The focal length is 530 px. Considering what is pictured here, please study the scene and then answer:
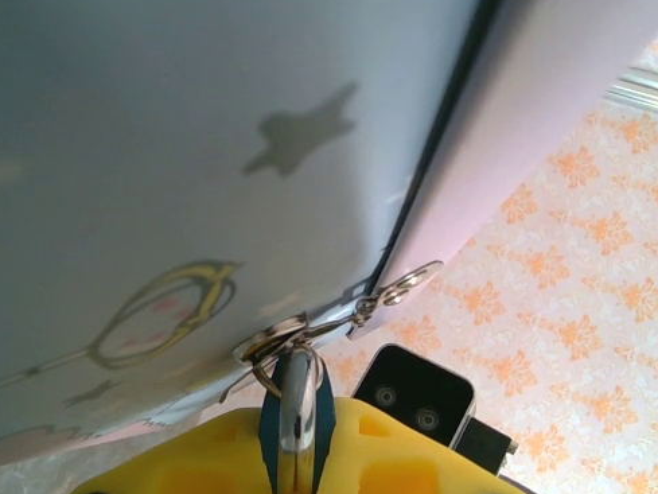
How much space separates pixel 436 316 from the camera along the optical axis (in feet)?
2.290

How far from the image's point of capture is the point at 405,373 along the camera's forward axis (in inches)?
8.49

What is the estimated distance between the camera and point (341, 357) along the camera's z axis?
67.9cm

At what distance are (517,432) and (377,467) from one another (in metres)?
0.671

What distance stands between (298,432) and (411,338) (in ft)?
2.103

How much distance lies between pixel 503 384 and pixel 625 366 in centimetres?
14.9

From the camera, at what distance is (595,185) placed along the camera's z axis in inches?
28.48

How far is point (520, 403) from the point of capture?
678mm

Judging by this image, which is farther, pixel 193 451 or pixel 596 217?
pixel 596 217

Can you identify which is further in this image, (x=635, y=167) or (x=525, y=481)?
(x=635, y=167)

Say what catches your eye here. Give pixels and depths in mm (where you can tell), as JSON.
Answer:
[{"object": "padlock", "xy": [296, 408], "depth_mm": 69}, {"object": "printed tin", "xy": [132, 119]}]

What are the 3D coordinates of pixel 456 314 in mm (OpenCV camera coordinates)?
(164, 87, 699)

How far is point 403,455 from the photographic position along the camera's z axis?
0.245ft

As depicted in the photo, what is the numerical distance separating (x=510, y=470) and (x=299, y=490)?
683mm

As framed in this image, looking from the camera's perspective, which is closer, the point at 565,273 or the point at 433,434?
the point at 433,434

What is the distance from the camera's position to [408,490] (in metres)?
0.071

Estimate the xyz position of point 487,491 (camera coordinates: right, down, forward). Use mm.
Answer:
(19, 30, 66)

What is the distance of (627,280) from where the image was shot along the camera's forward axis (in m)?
0.701
